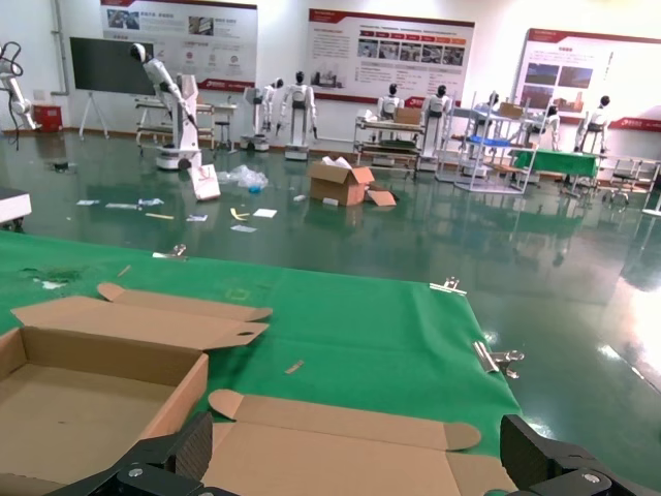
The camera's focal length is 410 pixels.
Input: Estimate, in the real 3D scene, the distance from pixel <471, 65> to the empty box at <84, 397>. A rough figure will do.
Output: 7.2 m
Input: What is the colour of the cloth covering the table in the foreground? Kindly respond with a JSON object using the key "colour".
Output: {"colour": "green"}
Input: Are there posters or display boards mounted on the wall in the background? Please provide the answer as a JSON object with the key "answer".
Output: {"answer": "yes"}
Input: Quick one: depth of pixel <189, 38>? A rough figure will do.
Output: 6.9 m
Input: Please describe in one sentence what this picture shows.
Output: The picture shows a large indoor workspace with several robots standing along the far wall beneath display boards, seen from behind a cloth-covered table on which cardboard boxes lie open.
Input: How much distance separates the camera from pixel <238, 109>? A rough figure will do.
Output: 7.1 m
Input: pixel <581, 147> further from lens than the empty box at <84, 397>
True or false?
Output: True
